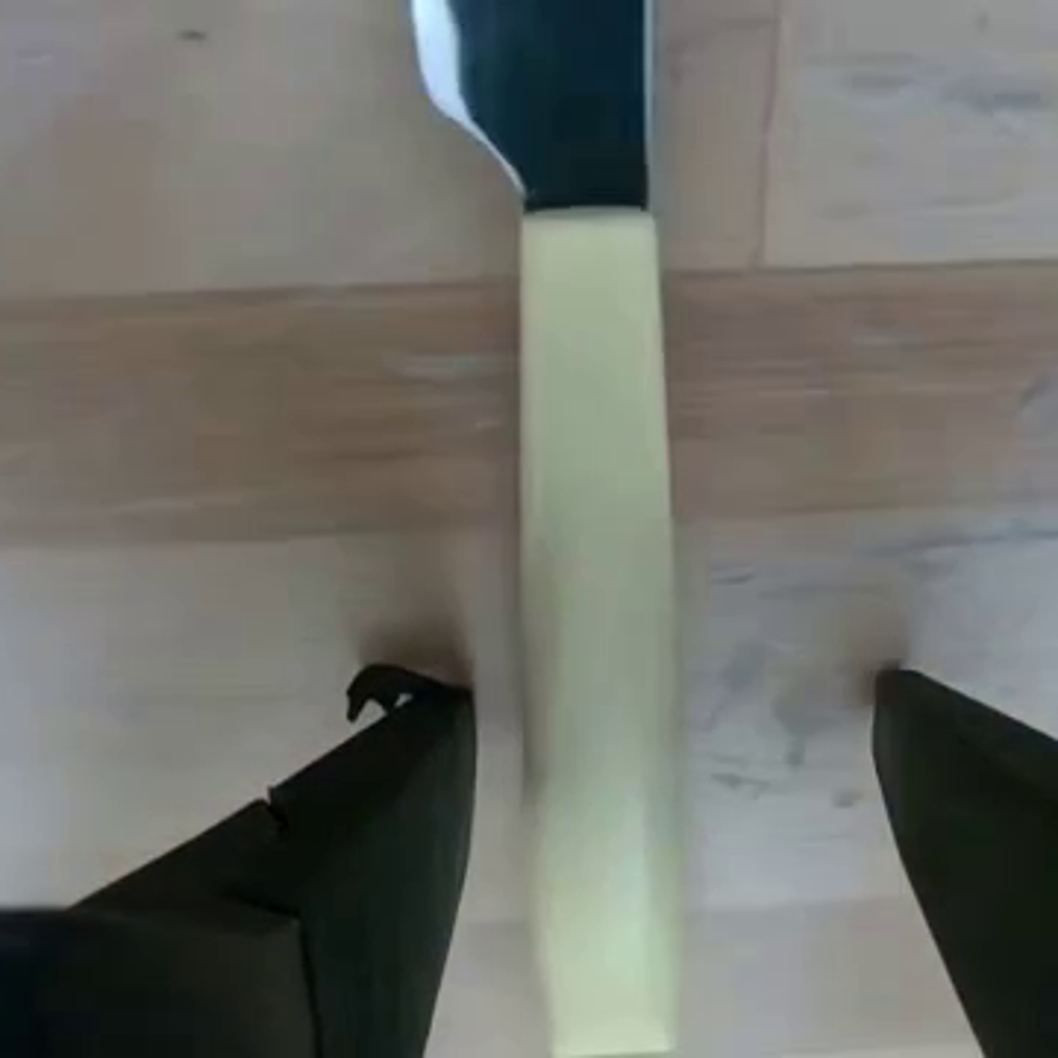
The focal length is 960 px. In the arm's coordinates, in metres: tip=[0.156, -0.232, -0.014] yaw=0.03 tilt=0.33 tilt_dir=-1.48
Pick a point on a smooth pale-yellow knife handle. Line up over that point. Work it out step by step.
Smooth pale-yellow knife handle: at (601, 589)
Where the gripper would land: (665, 704)
Error right in the image: about -0.008 m
Error up in the image: about 0.024 m
Image right, in the arm's axes = (cos(yaw), sin(yaw)) = (cos(0.03), sin(0.03)) = (1.000, 0.030)
Image up, in the arm's axes = (-sin(yaw), cos(yaw)) = (-0.030, 1.000)
Move = error right * image right + error up * image up = -0.008 * (1.000, 0.030) + 0.024 * (-0.030, 1.000) = (-0.009, 0.024) m
New position = tip + move = (0.156, -0.232) + (-0.009, 0.024) = (0.147, -0.208) m
Distance to move = sqrt((-0.009)^2 + 0.024^2) = 0.026 m
Lined up to begin with (within 0.02 m)? 0.026 >= 0.02, so no
